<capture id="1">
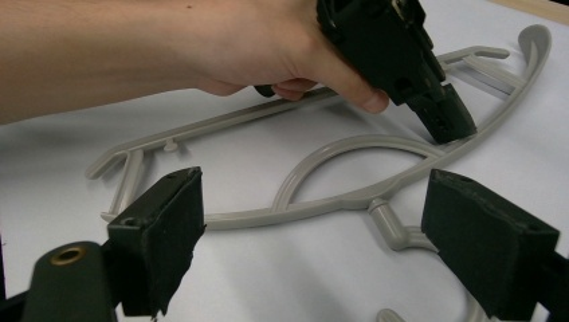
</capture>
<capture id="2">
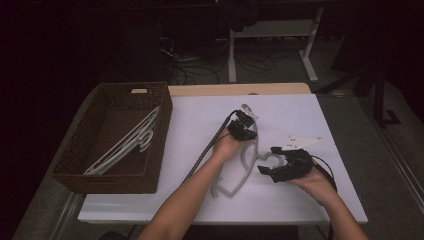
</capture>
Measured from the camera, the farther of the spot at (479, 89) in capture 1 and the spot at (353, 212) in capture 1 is the spot at (479, 89) in capture 1.
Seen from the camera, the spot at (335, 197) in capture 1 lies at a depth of 186 mm.
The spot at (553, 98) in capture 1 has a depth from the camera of 234 mm.
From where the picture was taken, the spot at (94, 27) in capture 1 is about 179 mm away.
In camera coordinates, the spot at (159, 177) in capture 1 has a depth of 210 mm.
